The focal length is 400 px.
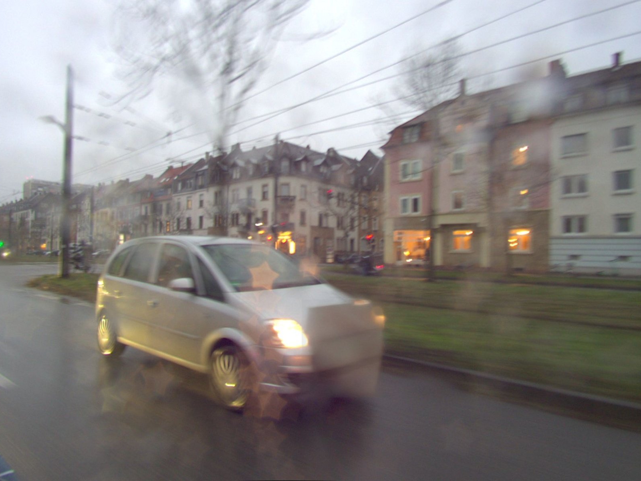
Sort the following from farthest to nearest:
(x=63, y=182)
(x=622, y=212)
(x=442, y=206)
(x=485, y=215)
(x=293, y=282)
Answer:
(x=442, y=206) > (x=485, y=215) > (x=622, y=212) > (x=63, y=182) > (x=293, y=282)

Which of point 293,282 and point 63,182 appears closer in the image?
point 293,282

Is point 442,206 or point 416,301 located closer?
point 416,301

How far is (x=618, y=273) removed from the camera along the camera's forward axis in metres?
30.4

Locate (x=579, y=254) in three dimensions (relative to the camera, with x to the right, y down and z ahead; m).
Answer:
(19.71, 1.05, 32.22)

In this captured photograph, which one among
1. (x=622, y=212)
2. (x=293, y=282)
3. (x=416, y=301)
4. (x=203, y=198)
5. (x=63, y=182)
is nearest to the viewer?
(x=293, y=282)

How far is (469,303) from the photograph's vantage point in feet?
36.1

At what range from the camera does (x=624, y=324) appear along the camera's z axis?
798 cm

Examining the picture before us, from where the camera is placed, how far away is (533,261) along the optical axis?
3419 cm

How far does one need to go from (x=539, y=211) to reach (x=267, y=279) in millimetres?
34218

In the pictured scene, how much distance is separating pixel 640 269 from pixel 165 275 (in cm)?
3525

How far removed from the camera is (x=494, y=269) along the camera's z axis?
36.0 m

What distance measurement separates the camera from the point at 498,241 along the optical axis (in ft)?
118

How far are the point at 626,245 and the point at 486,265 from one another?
9577mm

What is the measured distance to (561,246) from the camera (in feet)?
108

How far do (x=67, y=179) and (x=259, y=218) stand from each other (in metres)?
40.6

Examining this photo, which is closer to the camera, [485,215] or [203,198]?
[485,215]

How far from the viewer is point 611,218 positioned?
31145 millimetres

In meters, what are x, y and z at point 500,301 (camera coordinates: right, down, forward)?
(5.20, 1.72, 12.07)

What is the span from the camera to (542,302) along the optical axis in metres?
12.0

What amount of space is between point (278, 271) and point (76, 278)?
15368mm

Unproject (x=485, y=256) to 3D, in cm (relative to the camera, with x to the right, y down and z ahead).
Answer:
(1434, 134, 3624)

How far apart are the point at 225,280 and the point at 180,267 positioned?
1.26m
